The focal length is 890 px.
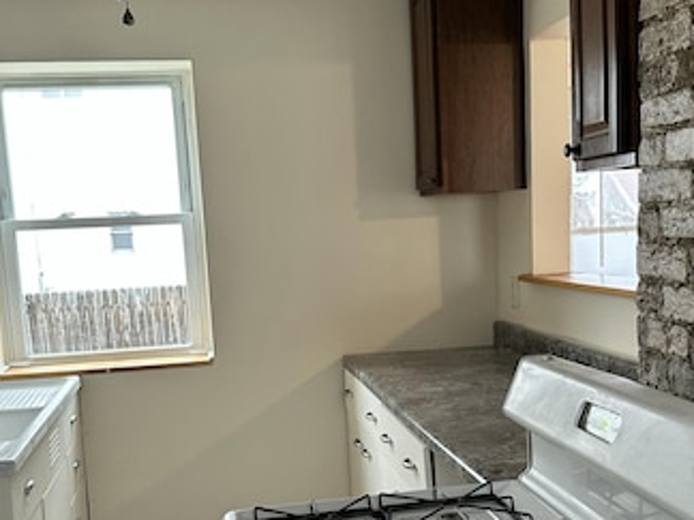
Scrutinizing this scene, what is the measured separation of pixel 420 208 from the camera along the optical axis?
3.69m

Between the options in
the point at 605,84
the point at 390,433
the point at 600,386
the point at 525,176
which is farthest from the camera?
the point at 525,176

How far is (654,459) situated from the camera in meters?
1.27

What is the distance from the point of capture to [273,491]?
11.9 ft

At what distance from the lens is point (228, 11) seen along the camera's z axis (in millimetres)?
3522

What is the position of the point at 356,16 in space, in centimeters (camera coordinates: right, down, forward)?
(4, -96, 362)

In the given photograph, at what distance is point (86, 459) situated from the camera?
3.46m

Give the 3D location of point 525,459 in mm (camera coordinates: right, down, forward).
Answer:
(417, 466, 2058)

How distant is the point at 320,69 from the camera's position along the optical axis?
3.60 meters

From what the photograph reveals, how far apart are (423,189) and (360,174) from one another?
0.26 m

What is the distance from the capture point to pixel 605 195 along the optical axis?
127 inches

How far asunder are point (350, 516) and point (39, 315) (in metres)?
2.28

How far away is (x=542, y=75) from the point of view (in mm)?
3302

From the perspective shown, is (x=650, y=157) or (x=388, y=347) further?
(x=388, y=347)

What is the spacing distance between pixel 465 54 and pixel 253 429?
1675 mm

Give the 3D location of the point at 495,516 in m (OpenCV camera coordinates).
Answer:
(0.29, 0.49, 1.68)

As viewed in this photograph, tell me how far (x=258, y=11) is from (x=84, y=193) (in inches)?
39.1

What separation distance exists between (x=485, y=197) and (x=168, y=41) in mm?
1415

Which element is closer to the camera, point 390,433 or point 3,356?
point 390,433

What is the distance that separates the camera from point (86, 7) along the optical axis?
11.2 ft

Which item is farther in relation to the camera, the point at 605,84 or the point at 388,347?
the point at 388,347

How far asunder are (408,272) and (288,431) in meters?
0.82

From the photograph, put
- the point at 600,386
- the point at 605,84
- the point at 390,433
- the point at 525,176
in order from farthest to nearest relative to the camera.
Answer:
the point at 525,176 → the point at 390,433 → the point at 605,84 → the point at 600,386
